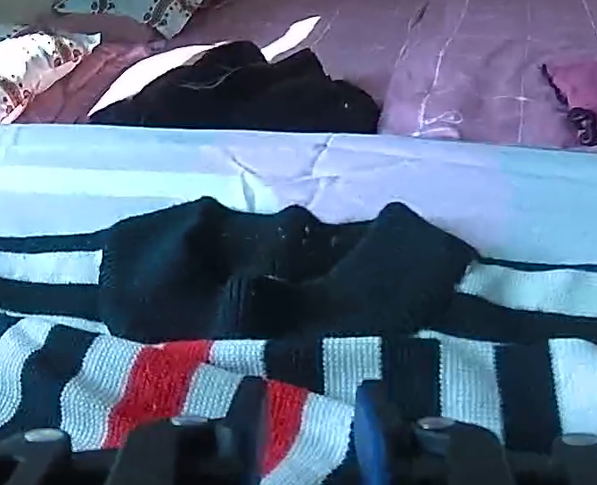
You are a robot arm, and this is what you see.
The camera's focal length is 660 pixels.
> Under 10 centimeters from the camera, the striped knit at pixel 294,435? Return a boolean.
False
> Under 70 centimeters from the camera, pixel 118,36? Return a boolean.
False
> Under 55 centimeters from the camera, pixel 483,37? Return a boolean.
False
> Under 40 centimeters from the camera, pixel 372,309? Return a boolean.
True
